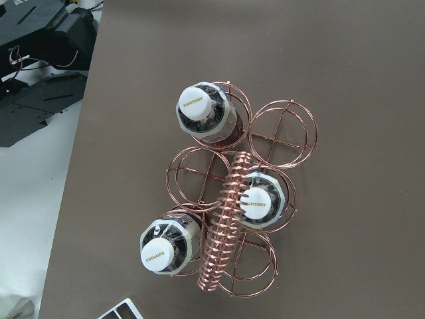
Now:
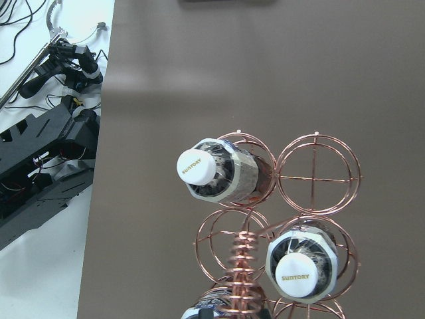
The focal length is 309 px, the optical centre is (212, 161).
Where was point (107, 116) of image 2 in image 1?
[112, 13]
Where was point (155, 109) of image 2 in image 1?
[171, 11]
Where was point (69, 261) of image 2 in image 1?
[44, 189]
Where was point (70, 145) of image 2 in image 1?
[59, 43]
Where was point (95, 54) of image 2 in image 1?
out of view
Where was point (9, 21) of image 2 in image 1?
out of view
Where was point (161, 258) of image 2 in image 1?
[161, 192]
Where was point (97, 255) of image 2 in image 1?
[83, 181]
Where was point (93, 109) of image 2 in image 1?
[91, 11]
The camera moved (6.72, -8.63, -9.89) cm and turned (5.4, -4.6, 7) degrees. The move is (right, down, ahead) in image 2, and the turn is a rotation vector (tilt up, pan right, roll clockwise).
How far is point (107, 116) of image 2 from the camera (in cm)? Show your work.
In image 1: (112, 13)
Lens distortion: small
Corrected for the turn = (112, 13) rotated by (-5.4, 4.6, -7) degrees = (127, 61)
Disparity in y = 61 - 116 = -55 px
Pixels from centre = 61 - 161 = -100 px
Depth = (focal length * move down - pixels from centre * move ahead) / disparity = (309 * (-8.63) - (-100) * (-9.89)) / (-55) = (-2666.67 - 989) / (-55) = -3655.67 / (-55) = 66.5 cm
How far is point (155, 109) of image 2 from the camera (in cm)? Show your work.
In image 1: (171, 11)
Lens distortion: small
Corrected for the turn = (171, 11) rotated by (-5.4, 4.6, -7) degrees = (182, 51)
Disparity in y = 51 - 109 = -58 px
Pixels from centre = 51 - 161 = -110 px
Depth = (focal length * move down - pixels from centre * move ahead) / disparity = (309 * (-8.63) - (-110) * (-9.89)) / (-58) = (-2666.67 - 1087.9) / (-58) = -3754.57 / (-58) = 64.7 cm
